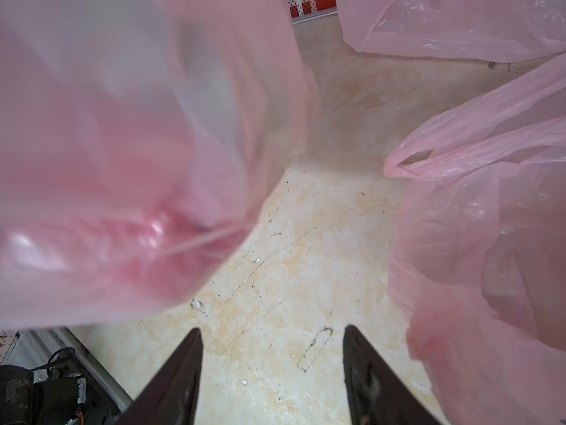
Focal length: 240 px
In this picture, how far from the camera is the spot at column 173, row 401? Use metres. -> 0.067 m
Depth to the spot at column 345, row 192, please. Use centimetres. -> 33.6 cm
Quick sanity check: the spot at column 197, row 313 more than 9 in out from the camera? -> yes
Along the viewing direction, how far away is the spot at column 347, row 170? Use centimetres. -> 34.7 cm
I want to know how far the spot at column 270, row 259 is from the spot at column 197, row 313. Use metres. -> 0.138 m
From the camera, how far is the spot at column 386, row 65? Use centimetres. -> 38.4 cm
